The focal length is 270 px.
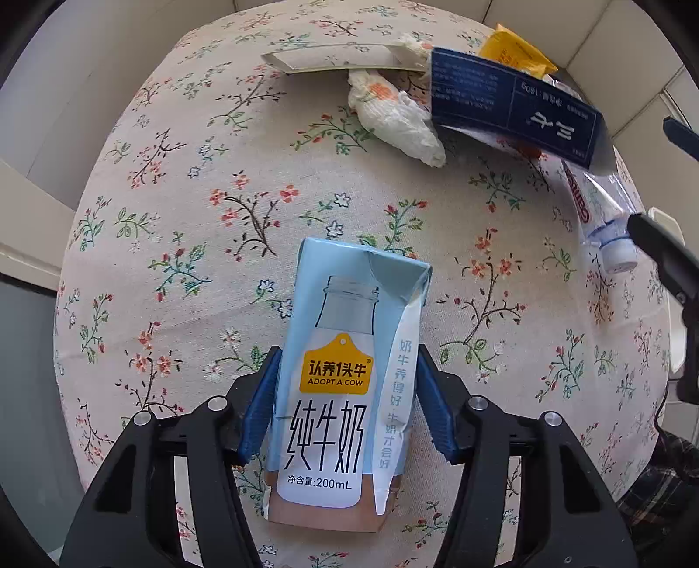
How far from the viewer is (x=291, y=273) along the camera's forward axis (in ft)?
0.436

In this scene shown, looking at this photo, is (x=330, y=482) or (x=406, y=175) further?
(x=406, y=175)

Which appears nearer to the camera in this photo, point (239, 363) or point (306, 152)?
point (239, 363)

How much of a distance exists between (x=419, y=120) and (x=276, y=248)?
0.104m

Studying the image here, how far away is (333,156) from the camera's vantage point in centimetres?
14.8

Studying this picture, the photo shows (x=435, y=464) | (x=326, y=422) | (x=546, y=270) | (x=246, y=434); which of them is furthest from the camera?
(x=546, y=270)

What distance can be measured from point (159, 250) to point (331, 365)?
0.408 feet

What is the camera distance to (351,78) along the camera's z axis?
13.1cm

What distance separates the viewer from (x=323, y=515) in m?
0.074

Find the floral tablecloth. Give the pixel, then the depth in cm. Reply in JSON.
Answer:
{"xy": [184, 227], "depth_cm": 13.6}

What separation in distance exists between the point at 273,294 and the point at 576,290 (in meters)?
0.197

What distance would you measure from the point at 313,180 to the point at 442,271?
88 millimetres

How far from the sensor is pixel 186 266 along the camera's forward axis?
131 mm

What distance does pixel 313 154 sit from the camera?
148 mm

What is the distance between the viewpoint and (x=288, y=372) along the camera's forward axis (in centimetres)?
8.8

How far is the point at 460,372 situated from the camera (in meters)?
0.127

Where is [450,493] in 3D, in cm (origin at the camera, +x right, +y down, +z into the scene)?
(5.8, 11.9, 11.2)

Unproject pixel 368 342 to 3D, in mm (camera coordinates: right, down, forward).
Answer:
(7, 21, 97)
